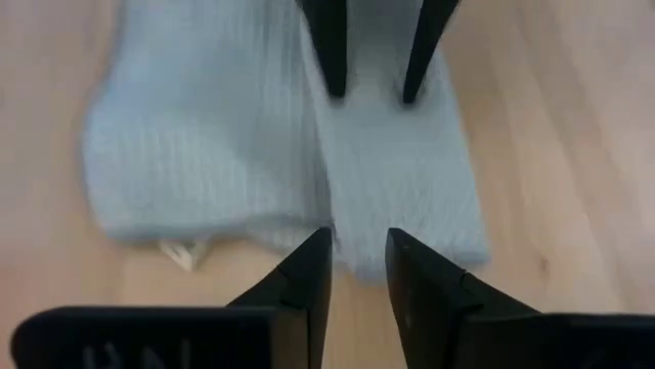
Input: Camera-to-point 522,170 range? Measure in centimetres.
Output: 17.6 cm.
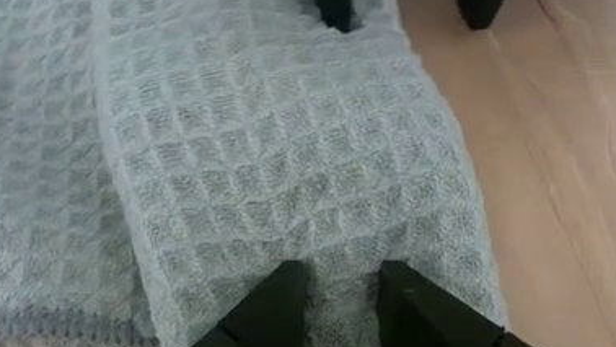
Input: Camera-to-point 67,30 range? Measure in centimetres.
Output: 14.1 cm.
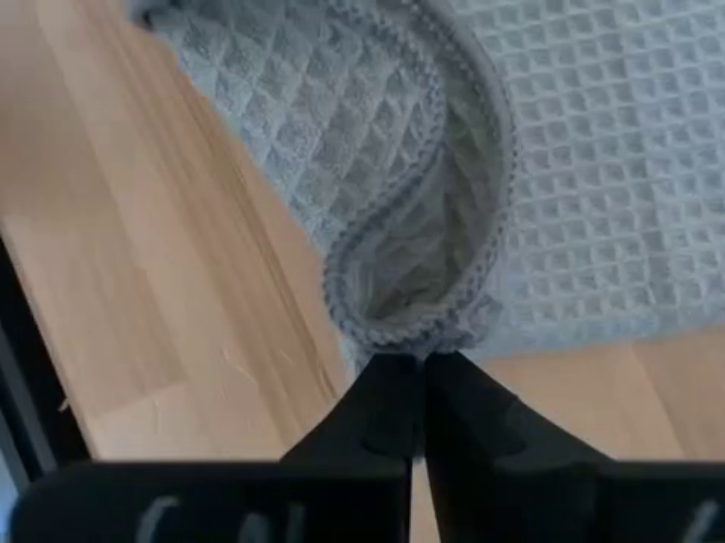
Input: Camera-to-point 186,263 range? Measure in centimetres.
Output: 17.0 cm.
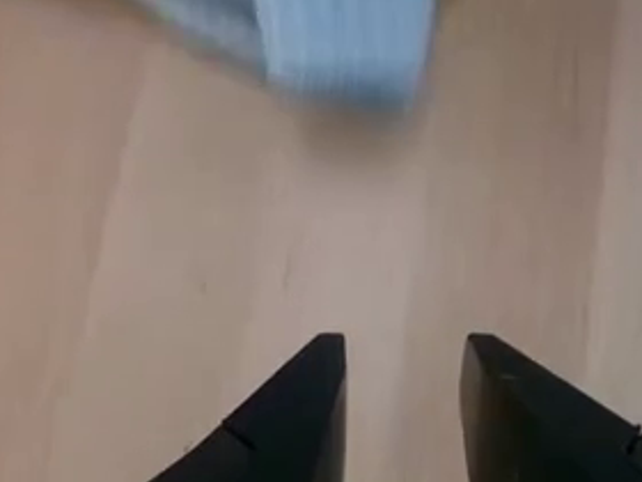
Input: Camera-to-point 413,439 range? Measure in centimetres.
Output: 20.0 cm.
